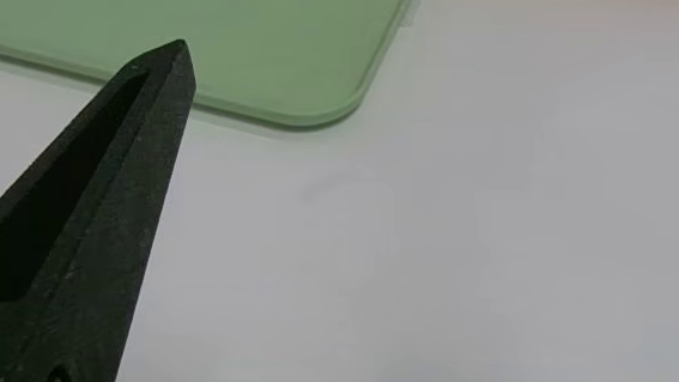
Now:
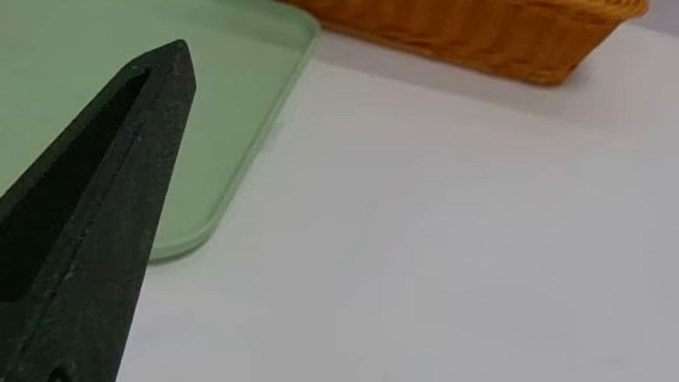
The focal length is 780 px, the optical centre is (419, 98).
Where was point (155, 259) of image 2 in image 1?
[312, 125]
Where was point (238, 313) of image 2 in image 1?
[389, 172]
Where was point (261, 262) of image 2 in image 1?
[407, 128]
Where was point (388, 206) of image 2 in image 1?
[524, 75]
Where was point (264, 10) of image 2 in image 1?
out of view
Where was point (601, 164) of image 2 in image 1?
out of view
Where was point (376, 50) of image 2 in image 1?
out of view
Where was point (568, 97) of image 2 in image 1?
out of view
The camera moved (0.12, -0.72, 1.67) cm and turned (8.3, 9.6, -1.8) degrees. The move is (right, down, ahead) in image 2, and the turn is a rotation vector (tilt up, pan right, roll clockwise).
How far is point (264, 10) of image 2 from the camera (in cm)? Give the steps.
Same point in image 1: out of view, so can't triangulate
Estimated depth ≈ 55.7 cm
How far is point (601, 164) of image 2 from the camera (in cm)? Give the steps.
Same point in image 1: out of view, so can't triangulate
Estimated depth ≈ 49.8 cm
